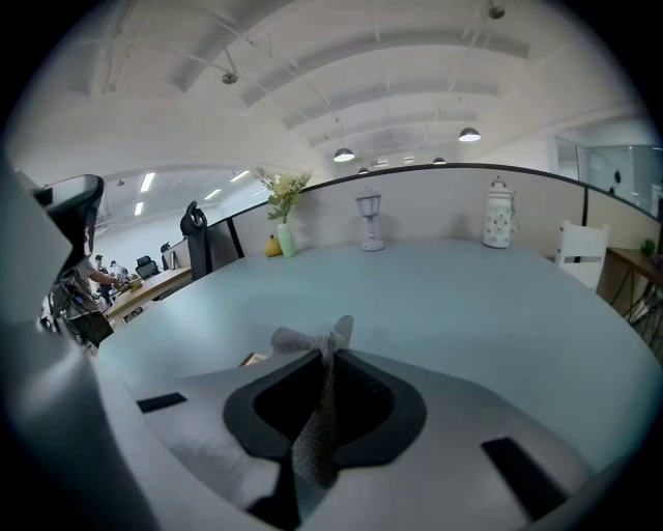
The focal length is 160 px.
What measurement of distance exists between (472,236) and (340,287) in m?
0.512

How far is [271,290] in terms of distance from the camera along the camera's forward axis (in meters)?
0.345

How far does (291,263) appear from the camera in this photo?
0.501 m

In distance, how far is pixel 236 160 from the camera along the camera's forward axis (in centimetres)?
234.8

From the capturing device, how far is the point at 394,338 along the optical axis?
16.3 centimetres

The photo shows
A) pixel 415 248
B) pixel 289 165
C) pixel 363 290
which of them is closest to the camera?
pixel 363 290

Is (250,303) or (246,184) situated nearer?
(250,303)

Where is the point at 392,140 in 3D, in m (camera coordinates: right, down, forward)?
(2.147, -4.614, 4.423)

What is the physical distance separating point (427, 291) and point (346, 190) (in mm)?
458

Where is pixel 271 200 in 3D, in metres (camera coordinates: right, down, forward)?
(-0.212, -0.246, 0.508)

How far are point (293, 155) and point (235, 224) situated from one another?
4191 millimetres

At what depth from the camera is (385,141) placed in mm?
4534

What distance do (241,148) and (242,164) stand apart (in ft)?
1.111

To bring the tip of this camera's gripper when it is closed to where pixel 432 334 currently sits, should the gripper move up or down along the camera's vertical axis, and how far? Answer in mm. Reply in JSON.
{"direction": "down", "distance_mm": 20}

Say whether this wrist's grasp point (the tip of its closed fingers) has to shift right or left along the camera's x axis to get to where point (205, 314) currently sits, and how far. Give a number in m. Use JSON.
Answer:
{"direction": "left", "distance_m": 0.280}

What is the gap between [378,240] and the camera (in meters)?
0.474

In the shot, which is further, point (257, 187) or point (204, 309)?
point (257, 187)

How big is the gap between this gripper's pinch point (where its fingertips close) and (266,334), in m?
0.145

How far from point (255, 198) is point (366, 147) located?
15.165 ft

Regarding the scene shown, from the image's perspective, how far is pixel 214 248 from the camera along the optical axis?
0.937 metres

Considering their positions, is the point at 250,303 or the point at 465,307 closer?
the point at 465,307

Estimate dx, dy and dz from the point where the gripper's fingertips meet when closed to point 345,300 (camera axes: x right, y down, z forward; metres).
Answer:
(0.030, -0.003, 0.151)

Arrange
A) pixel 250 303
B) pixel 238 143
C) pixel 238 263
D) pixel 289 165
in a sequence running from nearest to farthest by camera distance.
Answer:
pixel 250 303 < pixel 238 263 < pixel 238 143 < pixel 289 165

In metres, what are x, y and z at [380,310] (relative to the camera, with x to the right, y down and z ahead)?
(0.070, 0.058, 0.214)

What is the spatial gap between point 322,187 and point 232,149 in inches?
124.10

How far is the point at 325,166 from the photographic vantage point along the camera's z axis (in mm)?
5286

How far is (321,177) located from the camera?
16.853 feet
